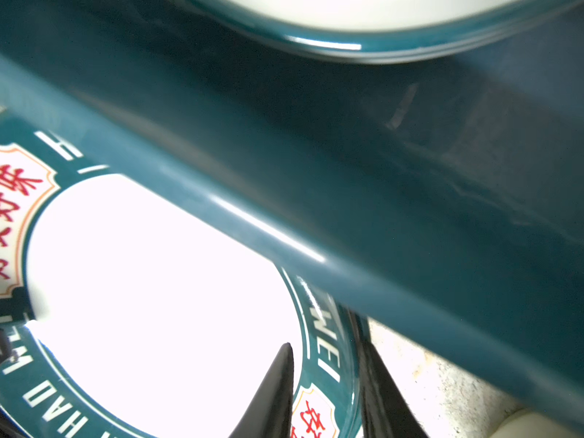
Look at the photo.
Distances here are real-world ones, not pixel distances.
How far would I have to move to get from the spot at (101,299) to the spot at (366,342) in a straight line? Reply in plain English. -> Looks like 13.4 cm.
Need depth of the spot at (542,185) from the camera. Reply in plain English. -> Roughly 7.8 cm.
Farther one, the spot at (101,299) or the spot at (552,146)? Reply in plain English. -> That's the spot at (101,299).
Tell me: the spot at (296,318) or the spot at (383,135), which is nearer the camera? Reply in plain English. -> The spot at (383,135) is in front.
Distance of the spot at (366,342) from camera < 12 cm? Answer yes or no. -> yes
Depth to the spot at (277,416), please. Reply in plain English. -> Looks like 6.2 cm.
